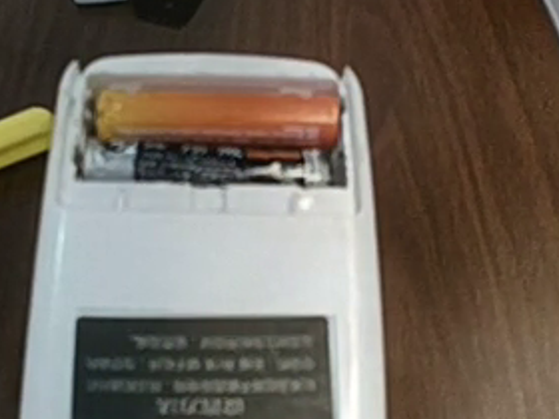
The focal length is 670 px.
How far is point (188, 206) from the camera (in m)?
0.105
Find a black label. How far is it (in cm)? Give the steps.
Pixel: (144, 374)
Edge pixels: (74, 375), (330, 375)
Size in the image = 330 - 74 = 256 px
Physical size ≈ 3.6 cm
Depth = focal length × physical size / size in the image = 670 × 3.6 / 256 = 9.4 cm
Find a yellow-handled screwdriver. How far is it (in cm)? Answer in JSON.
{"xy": [16, 138], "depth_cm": 26.9}
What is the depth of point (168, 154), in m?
0.112
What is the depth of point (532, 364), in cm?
18.4
